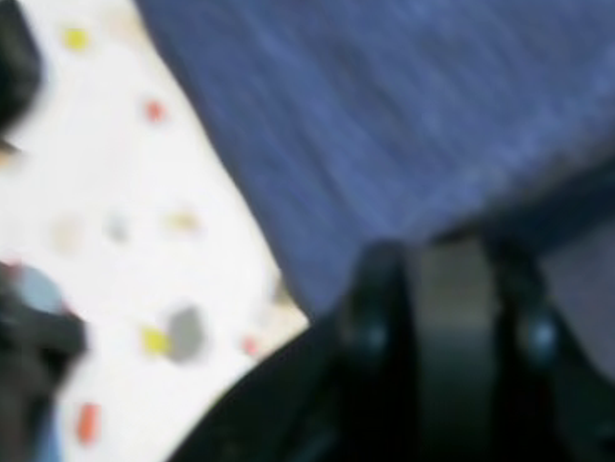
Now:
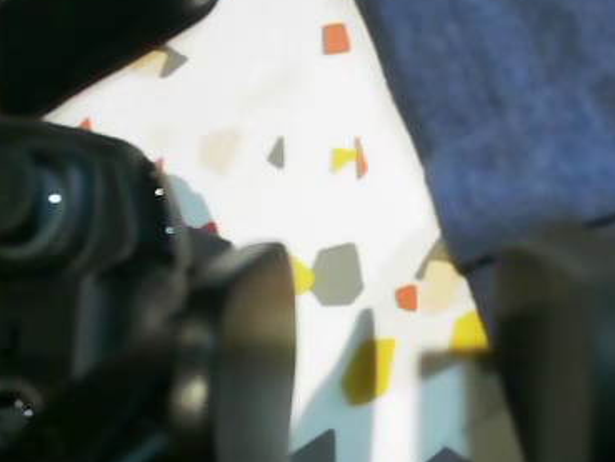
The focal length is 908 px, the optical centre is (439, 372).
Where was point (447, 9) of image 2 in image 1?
[250, 65]
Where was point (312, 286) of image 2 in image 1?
[164, 349]
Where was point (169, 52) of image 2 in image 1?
[11, 150]
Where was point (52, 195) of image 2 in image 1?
out of view
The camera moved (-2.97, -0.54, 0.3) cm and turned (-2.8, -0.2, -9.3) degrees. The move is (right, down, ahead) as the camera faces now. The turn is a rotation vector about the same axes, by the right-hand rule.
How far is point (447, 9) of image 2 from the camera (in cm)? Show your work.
Same point in image 1: (250, 65)
Lens distortion: small
Corrected for the turn = (250, 65) rotated by (2.8, 0.2, 9.3) degrees = (306, -12)
Parallax in x = 306 − 447 = -141 px
Pixels from centre = 306 − 439 = -133 px
Depth = (focal length × move right − pixels from centre × move ahead) / parallax = (908 × (-2.97) − (-133) × 0.3) / (-141) = (-2696.76 − (-39.9)) / (-141) = -2656.86 / (-141) = 18.8 cm
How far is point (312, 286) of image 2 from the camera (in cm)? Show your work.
Same point in image 1: (164, 349)
Lens distortion: small
Corrected for the turn = (164, 349) rotated by (2.8, 0.2, 9.3) degrees = (177, 261)
Parallax in x = 177 − 312 = -135 px
Pixels from centre = 177 − 439 = -262 px
Depth = (focal length × move right − pixels from centre × move ahead) / parallax = (908 × (-2.97) − (-262) × 0.3) / (-135) = (-2696.76 − (-78.6)) / (-135) = -2618.16 / (-135) = 19.4 cm
